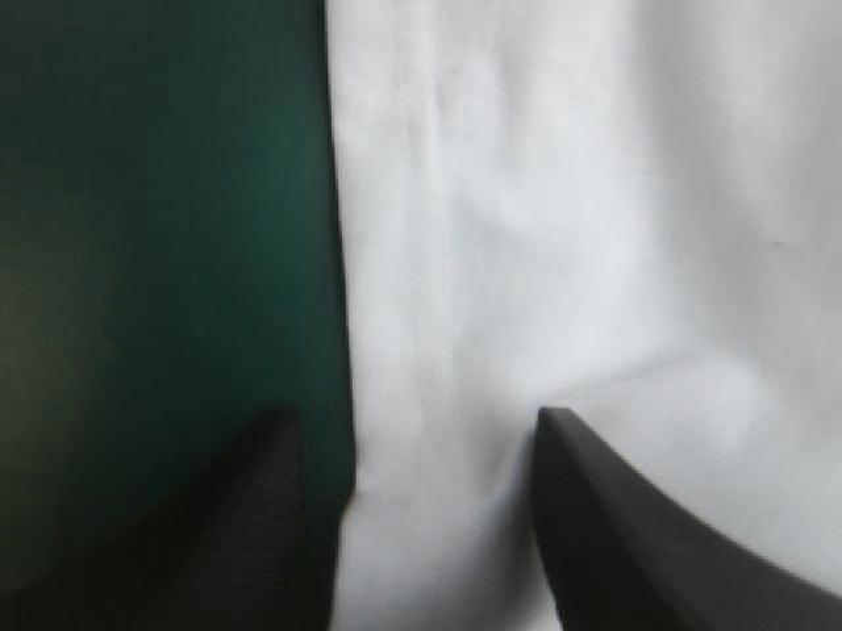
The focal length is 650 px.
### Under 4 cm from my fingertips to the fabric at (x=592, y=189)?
No.

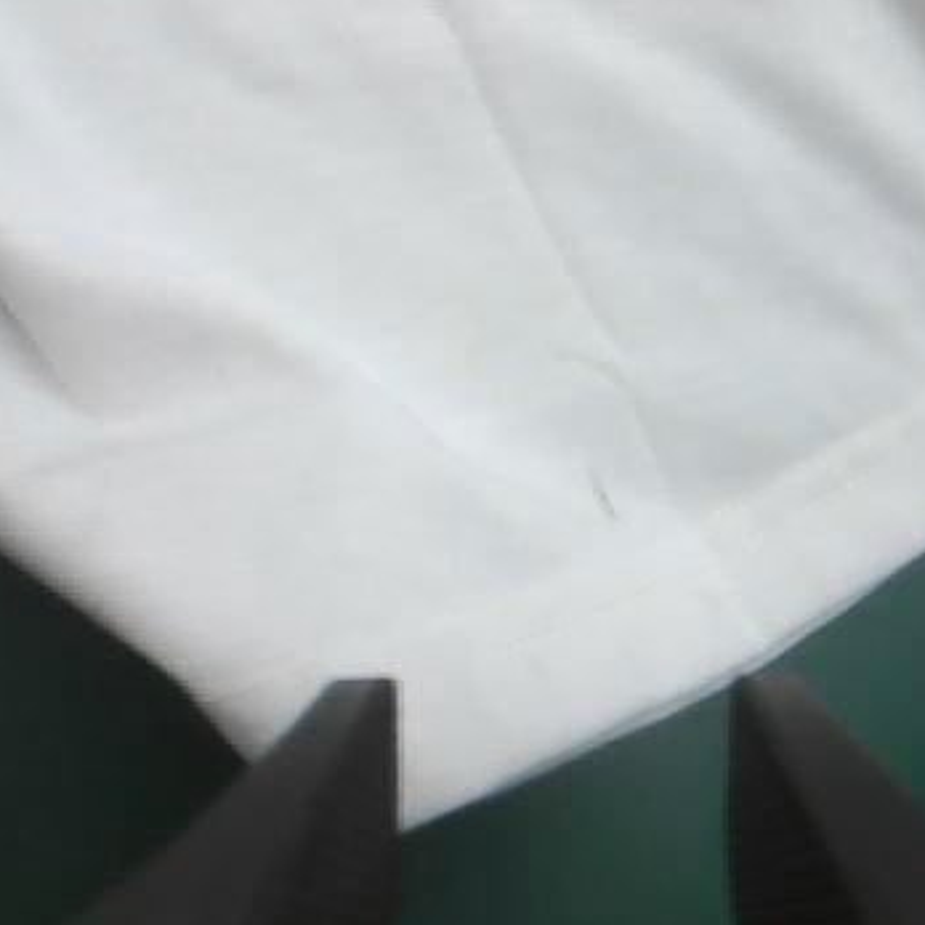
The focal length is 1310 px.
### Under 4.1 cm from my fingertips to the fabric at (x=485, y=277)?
No.

